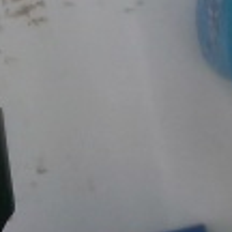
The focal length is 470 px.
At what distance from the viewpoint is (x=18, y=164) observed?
387 millimetres

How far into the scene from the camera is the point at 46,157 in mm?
384

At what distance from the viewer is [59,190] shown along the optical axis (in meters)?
0.389

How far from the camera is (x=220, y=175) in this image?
0.376 metres

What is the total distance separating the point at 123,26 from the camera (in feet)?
1.167

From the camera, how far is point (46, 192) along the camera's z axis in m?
0.390

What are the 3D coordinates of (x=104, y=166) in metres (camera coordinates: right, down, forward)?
(-0.008, 0.040, 0.382)

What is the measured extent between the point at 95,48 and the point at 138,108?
2.26 inches

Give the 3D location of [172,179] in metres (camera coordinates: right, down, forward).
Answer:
(0.047, 0.051, 0.380)

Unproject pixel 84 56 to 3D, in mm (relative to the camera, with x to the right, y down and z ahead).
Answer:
(-23, -46, 363)

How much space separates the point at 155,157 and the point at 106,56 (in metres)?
0.090

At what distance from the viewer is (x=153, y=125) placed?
0.371 m

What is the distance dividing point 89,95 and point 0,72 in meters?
0.070

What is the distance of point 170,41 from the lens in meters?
0.354

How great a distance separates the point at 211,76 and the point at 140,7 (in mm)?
76

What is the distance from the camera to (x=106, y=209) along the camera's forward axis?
39.0 cm

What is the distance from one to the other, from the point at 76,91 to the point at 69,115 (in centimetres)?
2.0
